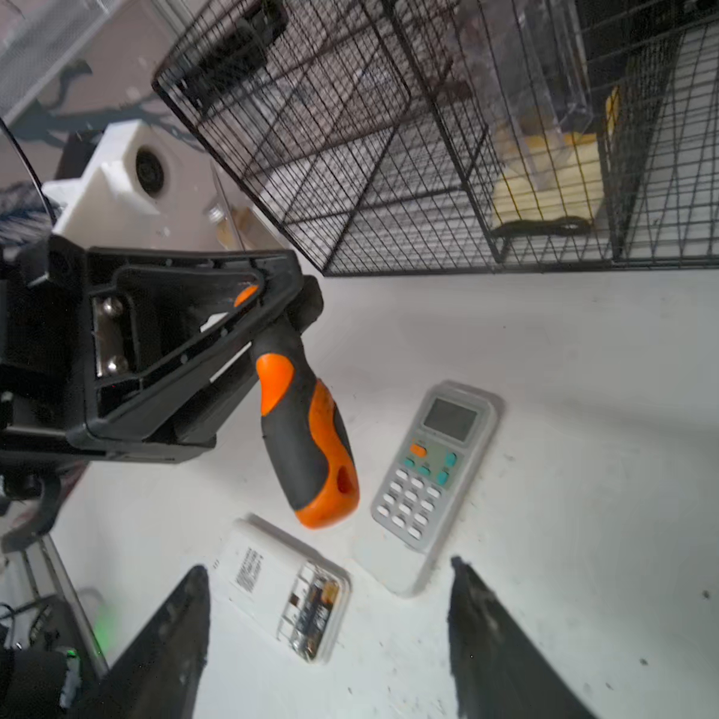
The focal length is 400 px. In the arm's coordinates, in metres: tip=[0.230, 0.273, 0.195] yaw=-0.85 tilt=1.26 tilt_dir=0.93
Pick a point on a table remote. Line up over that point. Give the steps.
Table remote: pixel (414, 505)
Spot straight below the gripper: (521, 664)
Offset right in the picture ~ -0.039 m
Offset up in the picture ~ 0.083 m
Picture right, in the arm's axes = (cos(yaw), sin(yaw)) = (cos(-0.85), sin(-0.85)) = (0.660, -0.751)
Picture up, in the arm's axes = (-sin(yaw), cos(yaw)) = (0.751, 0.660)
Move = offset right * picture right + offset up * picture up = -0.039 * (0.660, -0.751) + 0.083 * (0.751, 0.660) = (0.037, 0.084) m
New position = tip + move = (0.230, 0.273) + (0.037, 0.084) = (0.267, 0.357) m
Distance to move = sqrt(0.037**2 + 0.084**2) = 0.092 m
Lined up to begin with (within 0.02 m)? 0.092 >= 0.02, so no
